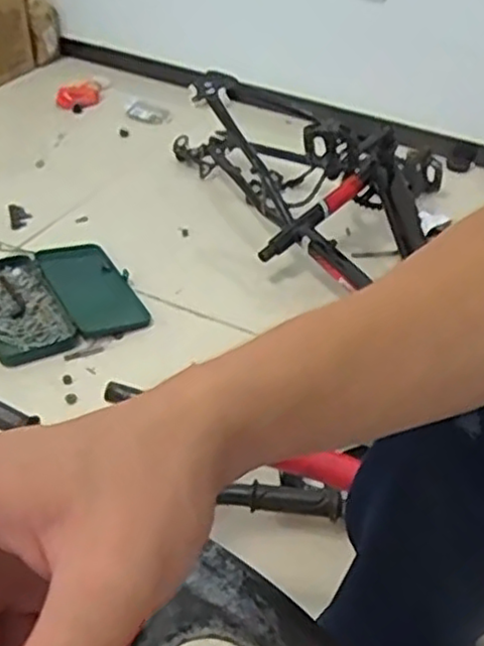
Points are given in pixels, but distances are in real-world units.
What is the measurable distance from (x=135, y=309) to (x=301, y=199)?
0.438 metres

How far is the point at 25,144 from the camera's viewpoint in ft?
6.094

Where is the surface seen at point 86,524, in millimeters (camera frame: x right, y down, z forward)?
(-39, 50, 175)

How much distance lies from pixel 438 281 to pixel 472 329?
0.022 m

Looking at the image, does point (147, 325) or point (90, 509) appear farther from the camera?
point (147, 325)

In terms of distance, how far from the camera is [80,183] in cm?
150.5

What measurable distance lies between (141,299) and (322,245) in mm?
323

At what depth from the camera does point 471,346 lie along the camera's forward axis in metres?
0.263

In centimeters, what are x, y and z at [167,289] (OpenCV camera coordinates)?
(-12.7, -5.4, 125.2)

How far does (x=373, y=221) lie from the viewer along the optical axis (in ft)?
4.633

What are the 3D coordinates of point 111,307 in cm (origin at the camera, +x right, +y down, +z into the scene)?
(-21.2, -2.1, 118.5)

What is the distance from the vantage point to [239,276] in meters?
1.323

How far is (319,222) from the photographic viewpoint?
1290 mm

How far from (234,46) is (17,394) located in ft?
5.042

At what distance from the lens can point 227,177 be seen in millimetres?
1556

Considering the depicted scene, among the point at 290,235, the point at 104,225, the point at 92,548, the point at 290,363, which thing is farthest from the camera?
the point at 104,225

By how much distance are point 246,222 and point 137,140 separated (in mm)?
386

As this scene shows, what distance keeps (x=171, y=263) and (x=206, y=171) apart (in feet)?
1.055

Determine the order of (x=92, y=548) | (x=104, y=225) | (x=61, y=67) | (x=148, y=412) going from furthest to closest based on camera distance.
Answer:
(x=61, y=67), (x=104, y=225), (x=148, y=412), (x=92, y=548)

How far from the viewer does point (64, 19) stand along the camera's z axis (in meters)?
1.956

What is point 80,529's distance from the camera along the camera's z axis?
0.573 ft

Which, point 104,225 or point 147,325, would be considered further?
point 104,225

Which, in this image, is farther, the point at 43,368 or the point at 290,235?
the point at 290,235
